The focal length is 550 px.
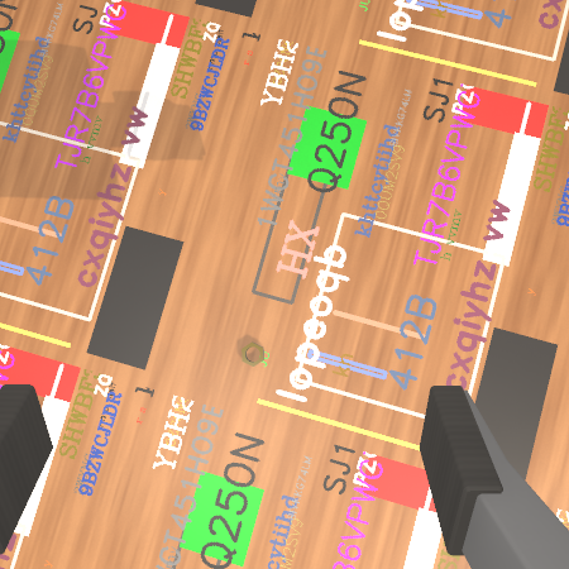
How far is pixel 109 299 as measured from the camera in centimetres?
25.9

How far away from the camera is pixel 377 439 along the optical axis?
246 mm

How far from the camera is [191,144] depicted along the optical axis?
0.868ft

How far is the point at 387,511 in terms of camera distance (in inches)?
9.56

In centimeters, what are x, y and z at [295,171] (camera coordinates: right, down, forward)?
(0.5, -5.3, 26.1)

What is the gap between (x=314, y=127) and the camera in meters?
0.26

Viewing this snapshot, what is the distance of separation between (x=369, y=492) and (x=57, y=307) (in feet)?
0.55

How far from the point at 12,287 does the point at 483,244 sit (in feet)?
0.73

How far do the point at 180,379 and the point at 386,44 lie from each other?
186 mm

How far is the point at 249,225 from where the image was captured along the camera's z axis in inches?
10.20

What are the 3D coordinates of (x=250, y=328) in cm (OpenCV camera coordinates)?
(-1.5, 2.0, 25.4)

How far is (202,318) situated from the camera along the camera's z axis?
10.06 inches

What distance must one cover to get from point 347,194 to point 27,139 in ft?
0.52

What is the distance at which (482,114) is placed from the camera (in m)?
0.26

